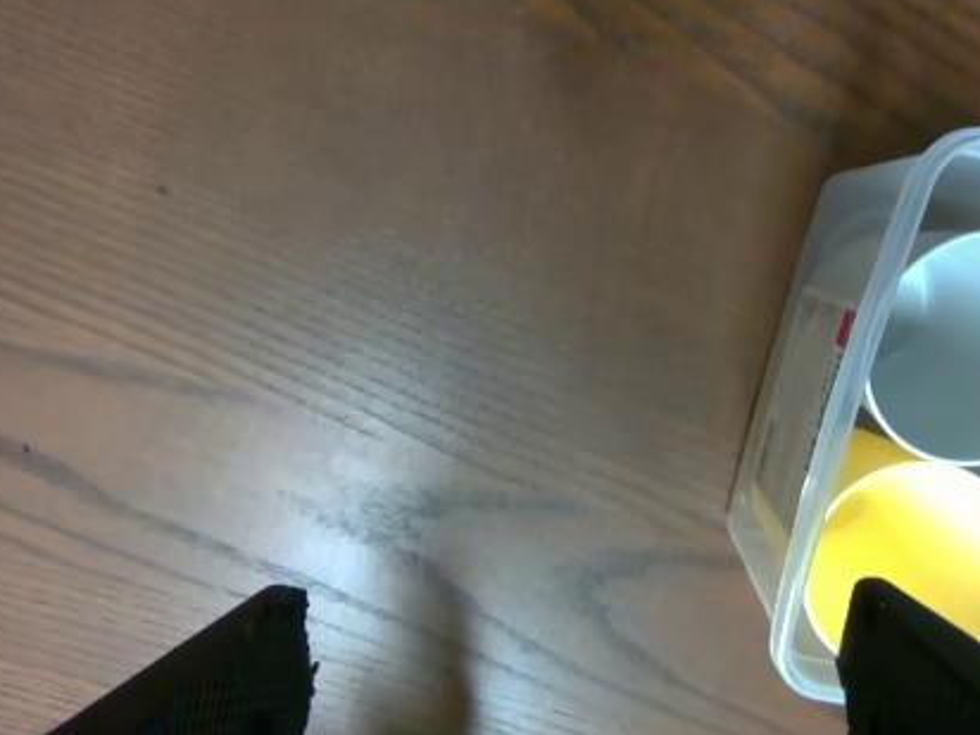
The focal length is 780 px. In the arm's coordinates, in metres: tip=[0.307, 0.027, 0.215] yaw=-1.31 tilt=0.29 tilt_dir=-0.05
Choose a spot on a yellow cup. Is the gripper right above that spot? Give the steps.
Yellow cup: pixel (921, 529)
Going straight down, the gripper lands at: (510, 329)
Gap right in the picture ≈ 0.149 m
Gap up in the picture ≈ -0.063 m
Picture right, in the arm's axes = (cos(yaw), sin(yaw)) = (cos(-1.31), sin(-1.31)) = (0.258, -0.966)
Picture up, in the arm's axes = (-sin(yaw), cos(yaw)) = (0.966, 0.258)
Move = gap right × picture right + gap up × picture up = 0.149 × (0.258, -0.966) + (-0.063) × (0.966, 0.258) = (-0.022, -0.160) m
Target = tip + move = (0.307, 0.027) + (-0.022, -0.160) = (0.285, -0.133) m
Length of the move = √((-0.022)² + (-0.160)²) = 0.162 m
Lined up (within 0.02 m)? 0.162 ≥ 0.02, so no
